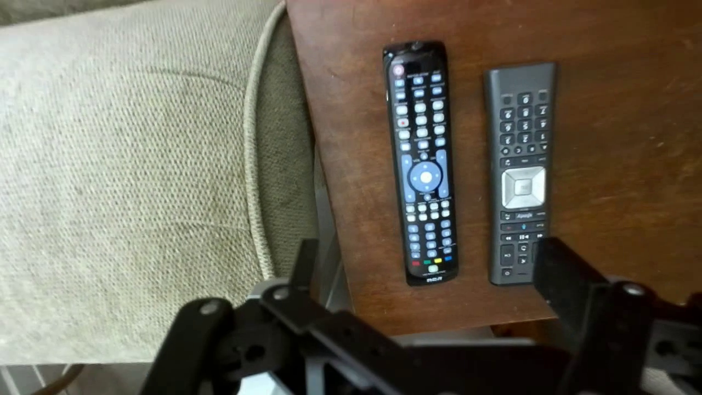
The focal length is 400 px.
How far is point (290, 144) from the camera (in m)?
0.315
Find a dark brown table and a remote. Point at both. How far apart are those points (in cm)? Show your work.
Dark brown table: at (620, 181), depth ≈ 34.3 cm
Remote: at (424, 165), depth ≈ 32.6 cm
Gap in the image plane ≈ 17.0 cm
Depth gap = 34.3 - 32.6 = 1.7 cm
Straight-line distance = √(gap in the image plane² + depth gap²) = √(17.0² + 1.7²) = 17.1 cm
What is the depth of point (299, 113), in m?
0.342
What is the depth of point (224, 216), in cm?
26.0
